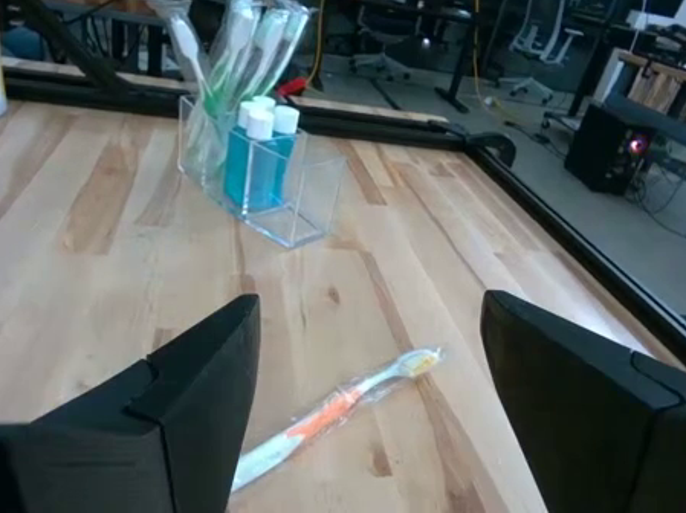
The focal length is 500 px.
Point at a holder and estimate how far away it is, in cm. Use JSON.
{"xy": [272, 177], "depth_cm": 46.4}
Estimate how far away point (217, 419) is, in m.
0.079
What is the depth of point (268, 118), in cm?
42.9
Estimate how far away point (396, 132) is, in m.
0.740
